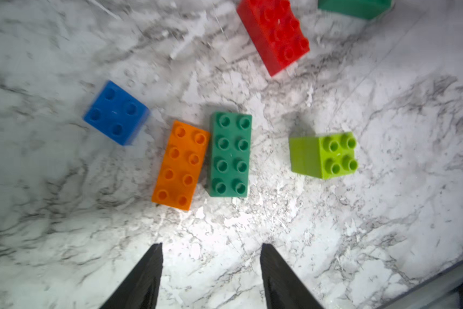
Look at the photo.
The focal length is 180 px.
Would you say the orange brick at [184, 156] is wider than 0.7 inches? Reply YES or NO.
YES

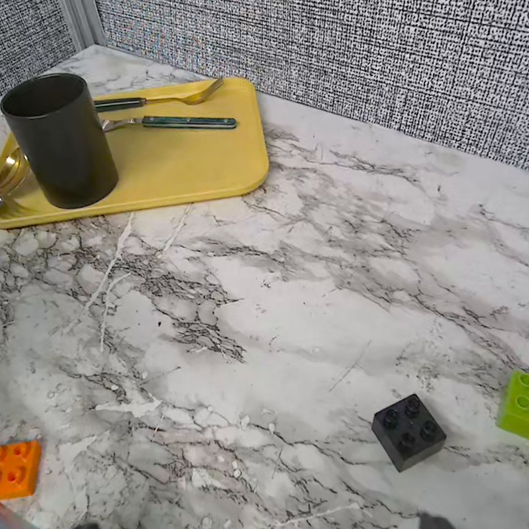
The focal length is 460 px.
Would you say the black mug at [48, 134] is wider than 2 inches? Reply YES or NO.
YES

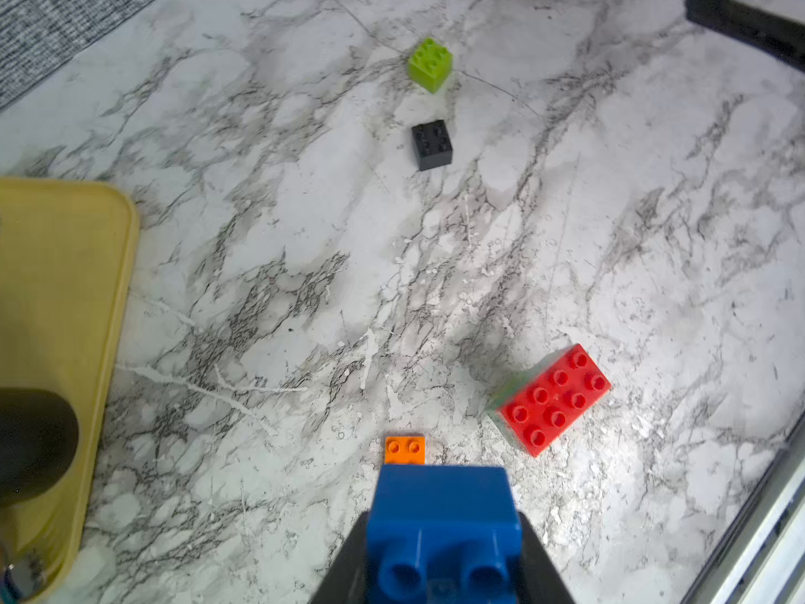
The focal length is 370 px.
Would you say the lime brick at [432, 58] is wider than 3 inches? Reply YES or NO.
NO

